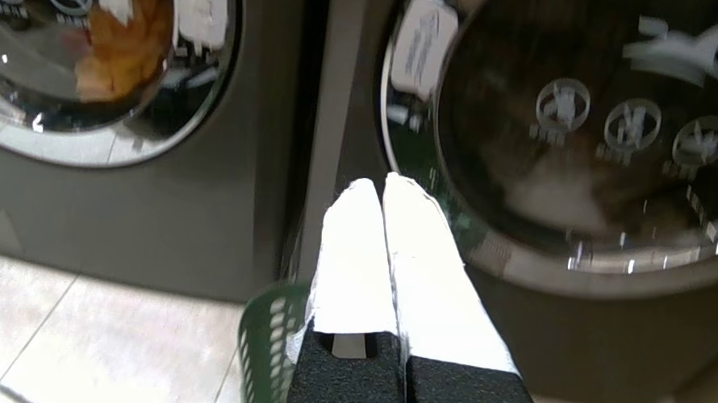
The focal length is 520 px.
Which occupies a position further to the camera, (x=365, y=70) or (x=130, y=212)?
(x=130, y=212)

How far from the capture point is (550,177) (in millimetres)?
678

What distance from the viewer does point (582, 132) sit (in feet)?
2.030

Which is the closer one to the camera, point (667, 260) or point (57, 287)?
point (667, 260)

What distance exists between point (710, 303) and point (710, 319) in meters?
0.043

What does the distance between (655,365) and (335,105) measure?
2.346 ft

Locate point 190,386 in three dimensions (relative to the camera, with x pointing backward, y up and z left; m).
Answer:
(-0.942, -0.338, 0.310)

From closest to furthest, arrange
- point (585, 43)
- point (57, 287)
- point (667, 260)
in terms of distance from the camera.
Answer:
point (585, 43)
point (667, 260)
point (57, 287)

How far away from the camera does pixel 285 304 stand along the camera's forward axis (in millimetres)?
726

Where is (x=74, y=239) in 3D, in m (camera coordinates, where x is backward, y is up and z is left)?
(-0.951, -0.071, 0.530)

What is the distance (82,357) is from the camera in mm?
949

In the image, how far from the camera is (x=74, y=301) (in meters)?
1.026

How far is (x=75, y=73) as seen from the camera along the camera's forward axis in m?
0.722

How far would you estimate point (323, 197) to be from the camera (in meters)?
0.790

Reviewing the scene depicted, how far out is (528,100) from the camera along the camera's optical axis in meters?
0.603

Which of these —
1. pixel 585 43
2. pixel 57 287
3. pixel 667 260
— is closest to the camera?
pixel 585 43

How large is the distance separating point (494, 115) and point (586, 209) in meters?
0.199

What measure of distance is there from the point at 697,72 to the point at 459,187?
0.935 feet

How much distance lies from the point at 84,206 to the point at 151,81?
0.307 meters

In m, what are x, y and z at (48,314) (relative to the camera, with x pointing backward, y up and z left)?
(-0.998, -0.222, 0.612)

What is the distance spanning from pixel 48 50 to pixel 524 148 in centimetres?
63.8

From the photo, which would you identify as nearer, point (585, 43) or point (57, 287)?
point (585, 43)

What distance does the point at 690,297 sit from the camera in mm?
798
